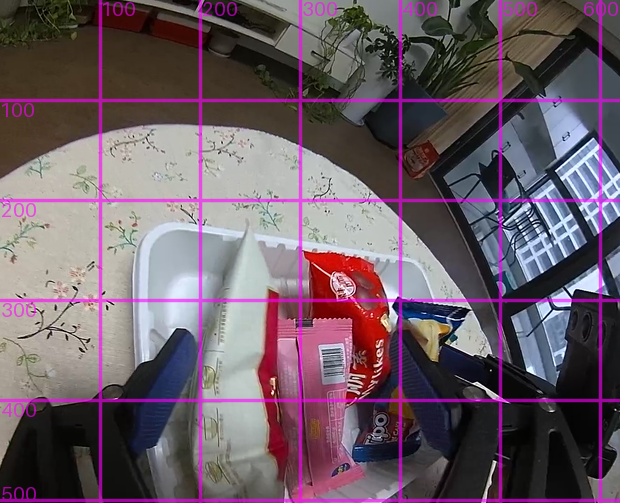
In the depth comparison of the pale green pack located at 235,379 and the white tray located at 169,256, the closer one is the pale green pack.
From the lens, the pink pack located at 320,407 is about 0.154 m away.
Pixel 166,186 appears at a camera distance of 0.217 m.
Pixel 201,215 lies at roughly 0.225 m from the camera.
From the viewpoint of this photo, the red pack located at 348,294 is 0.185 m away.
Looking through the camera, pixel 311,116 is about 1.553 m away.
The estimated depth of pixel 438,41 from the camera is 1.457 m.
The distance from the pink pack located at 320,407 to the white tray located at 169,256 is 0.131 m.
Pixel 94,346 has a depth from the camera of 0.130 m.
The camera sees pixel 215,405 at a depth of 0.120 m.
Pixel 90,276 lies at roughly 0.147 m from the camera.
